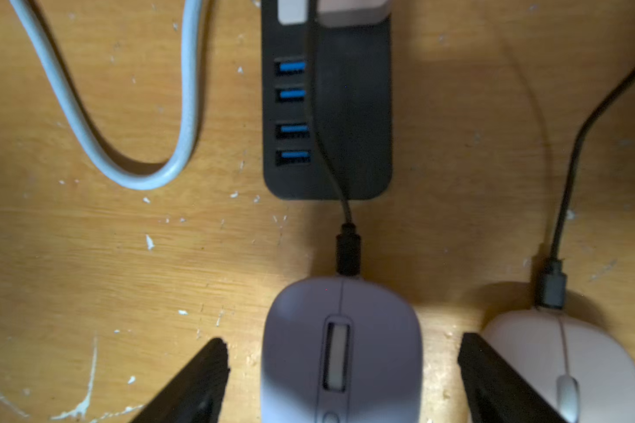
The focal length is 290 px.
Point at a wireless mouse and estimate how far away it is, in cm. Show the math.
Pixel: (341, 340)
Endpoints: (261, 362), (422, 362)
Apparent size = 422 − 261 = 161 px
True size ≈ 5.4 cm
Depth = focal length × true size / apparent size = 290 × 5.4 / 161 = 9.7 cm
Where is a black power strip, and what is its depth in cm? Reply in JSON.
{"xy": [353, 112], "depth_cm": 10.1}
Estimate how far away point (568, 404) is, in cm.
10.2
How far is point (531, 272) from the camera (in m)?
0.122
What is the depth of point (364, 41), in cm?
10.0
